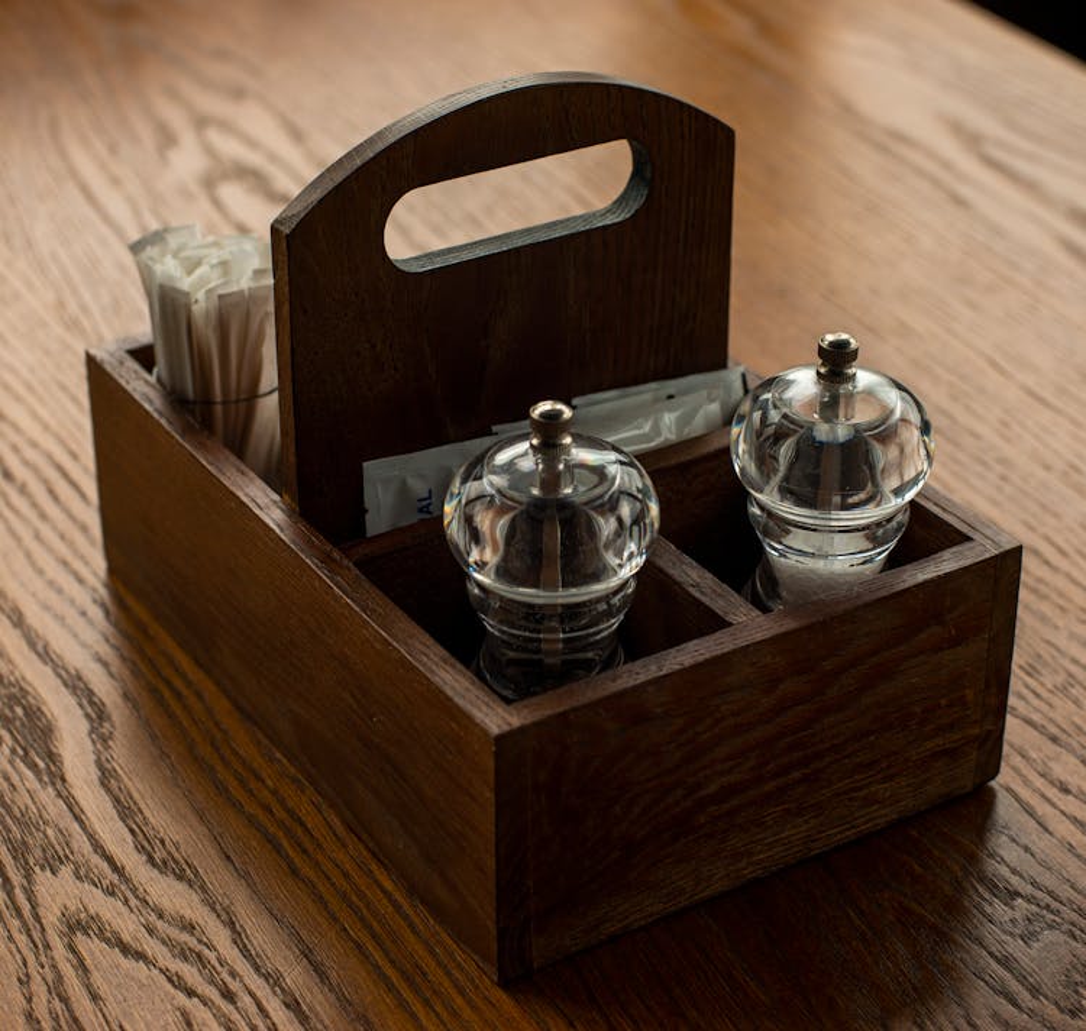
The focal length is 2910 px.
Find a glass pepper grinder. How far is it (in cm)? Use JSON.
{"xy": [549, 549], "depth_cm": 72.9}
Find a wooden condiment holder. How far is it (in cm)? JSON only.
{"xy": [400, 619], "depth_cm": 74.0}
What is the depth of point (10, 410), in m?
0.99
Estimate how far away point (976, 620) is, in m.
0.77
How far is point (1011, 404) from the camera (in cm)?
99.3
